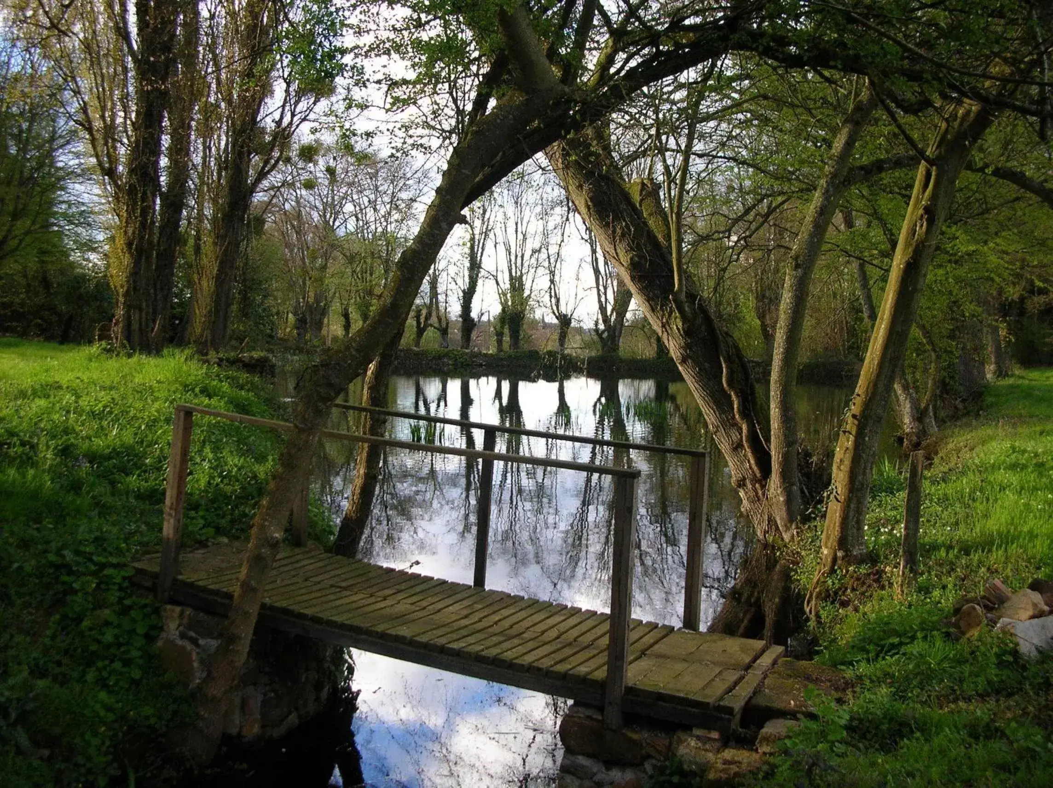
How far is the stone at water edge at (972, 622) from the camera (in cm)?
481.6
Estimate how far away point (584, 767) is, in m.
4.26
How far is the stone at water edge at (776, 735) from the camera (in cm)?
386.9
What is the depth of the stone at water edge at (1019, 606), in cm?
462.9
